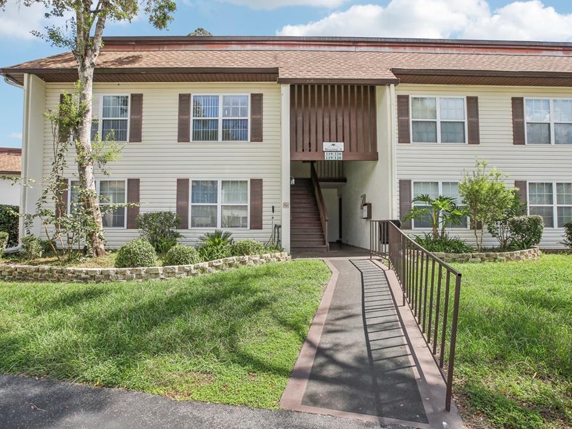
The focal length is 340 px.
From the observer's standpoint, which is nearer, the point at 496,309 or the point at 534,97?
the point at 496,309

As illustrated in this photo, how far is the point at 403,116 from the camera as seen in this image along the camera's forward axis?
10934mm

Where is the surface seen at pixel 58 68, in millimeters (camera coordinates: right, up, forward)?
(-6711, 4305, 9849)

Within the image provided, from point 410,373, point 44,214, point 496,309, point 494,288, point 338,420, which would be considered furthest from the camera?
point 44,214

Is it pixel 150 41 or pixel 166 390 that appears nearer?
pixel 166 390

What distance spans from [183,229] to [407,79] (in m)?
8.51

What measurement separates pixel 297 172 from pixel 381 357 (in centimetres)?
1217

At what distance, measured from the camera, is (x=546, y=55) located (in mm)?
13047

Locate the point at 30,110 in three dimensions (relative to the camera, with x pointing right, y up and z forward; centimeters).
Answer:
(-766, 310, 995)

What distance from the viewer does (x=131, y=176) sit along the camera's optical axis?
10.7 metres

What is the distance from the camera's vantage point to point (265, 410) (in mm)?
2969

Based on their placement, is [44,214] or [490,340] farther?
[44,214]

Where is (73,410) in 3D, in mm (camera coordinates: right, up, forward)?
(-1905, -1758, 2994)

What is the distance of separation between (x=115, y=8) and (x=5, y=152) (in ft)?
40.9

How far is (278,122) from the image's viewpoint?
428 inches

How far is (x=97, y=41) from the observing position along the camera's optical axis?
29.1 ft

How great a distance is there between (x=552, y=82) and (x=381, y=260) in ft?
26.9

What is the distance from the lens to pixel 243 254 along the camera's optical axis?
28.7 feet

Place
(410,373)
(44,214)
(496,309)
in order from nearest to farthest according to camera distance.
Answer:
(410,373) → (496,309) → (44,214)

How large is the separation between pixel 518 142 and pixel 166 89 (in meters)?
11.4

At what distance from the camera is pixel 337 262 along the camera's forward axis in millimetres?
8719

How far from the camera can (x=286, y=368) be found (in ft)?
11.8

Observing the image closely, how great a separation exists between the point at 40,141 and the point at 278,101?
7673 millimetres
